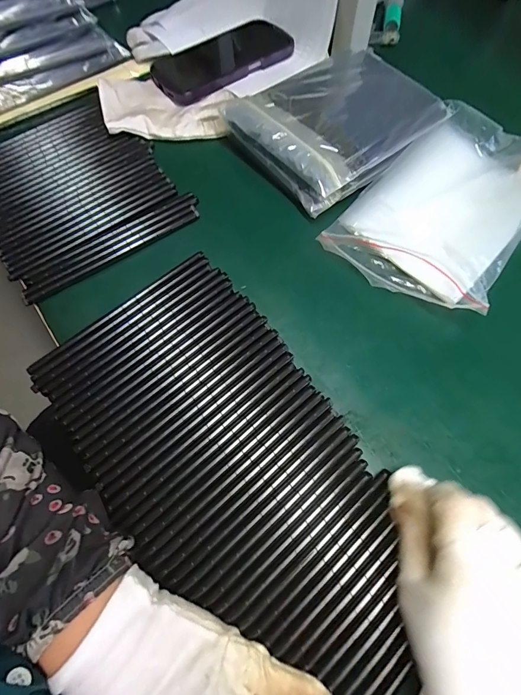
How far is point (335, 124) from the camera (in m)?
0.366
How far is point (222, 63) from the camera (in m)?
0.445
